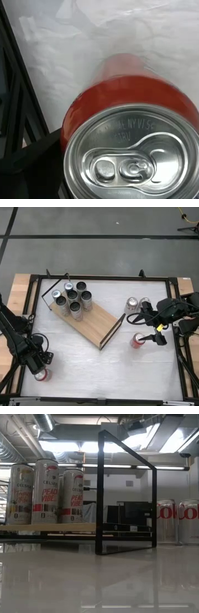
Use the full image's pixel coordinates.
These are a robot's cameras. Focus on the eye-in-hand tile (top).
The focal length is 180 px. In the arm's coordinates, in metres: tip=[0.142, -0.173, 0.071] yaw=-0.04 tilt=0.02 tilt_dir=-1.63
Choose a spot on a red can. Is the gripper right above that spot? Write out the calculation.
Red can: at (133, 149)
Going straight down, the gripper lands at: (126, 132)
Gap right in the image ≈ -0.001 m
Gap up in the image ≈ 0.013 m (as if seen from straight overhead; perspective puts the point's pixel below the landing spot)
Image right, in the arm's axes = (cos(yaw), sin(yaw)) = (cos(-0.04), sin(-0.04)) = (0.999, -0.040)
Image up, in the arm's axes = (-sin(yaw), cos(yaw)) = (0.040, 0.999)
Move = gap right * image right + gap up * image up = -0.001 * (0.999, -0.040) + 0.013 * (0.040, 0.999) = (0.000, 0.013) m
New position = tip + move = (0.142, -0.173) + (0.000, 0.013) = (0.142, -0.160) m
Distance to move = sqrt(0.000^2 + 0.013^2) = 0.013 m
Lined up (within 0.02 m)? 0.013 < 0.02, so yes
